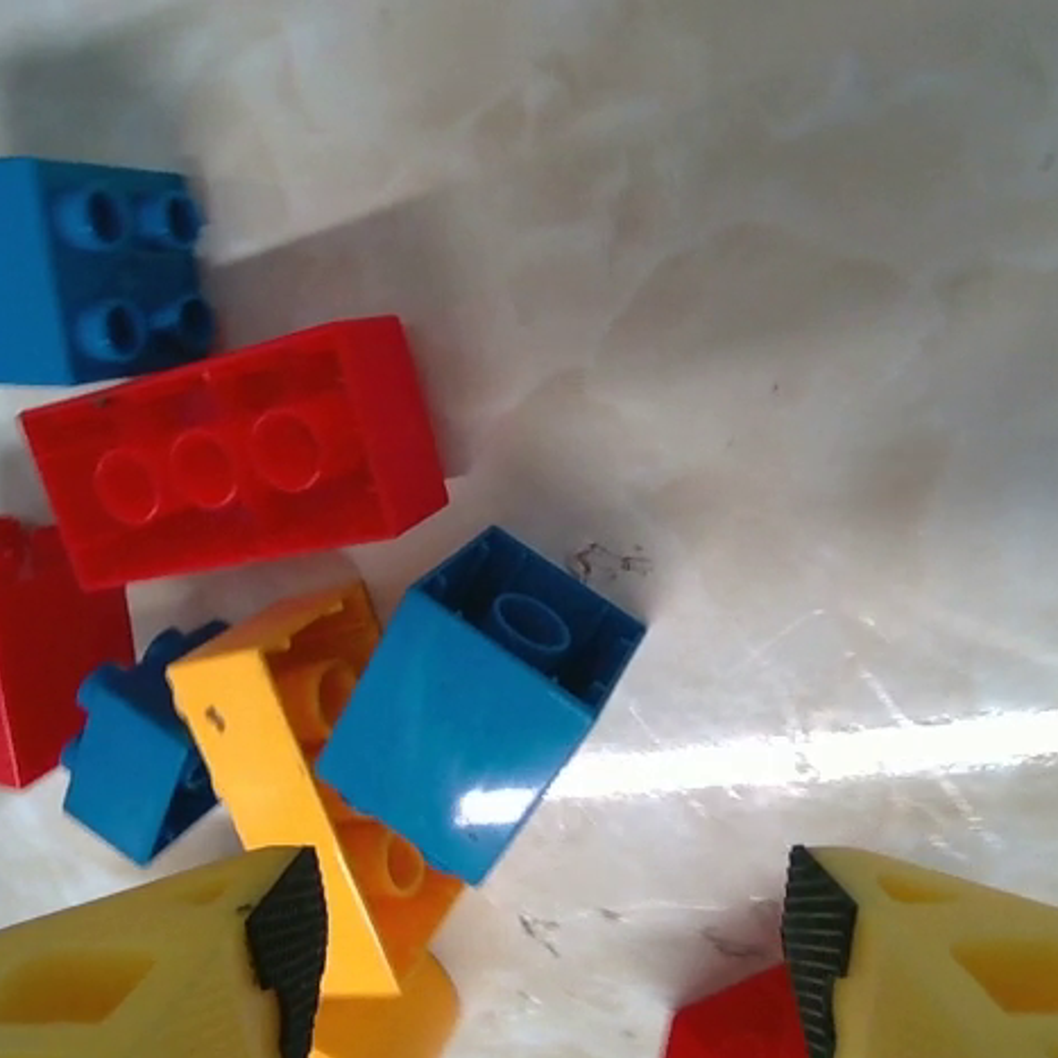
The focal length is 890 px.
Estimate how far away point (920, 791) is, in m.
0.14
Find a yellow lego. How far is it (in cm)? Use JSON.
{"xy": [261, 696], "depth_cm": 13.5}
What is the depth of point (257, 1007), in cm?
7.4
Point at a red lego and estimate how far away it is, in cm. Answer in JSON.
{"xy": [282, 447], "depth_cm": 13.4}
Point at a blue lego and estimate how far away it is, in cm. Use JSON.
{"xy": [10, 270], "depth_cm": 12.7}
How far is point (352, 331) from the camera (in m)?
0.12
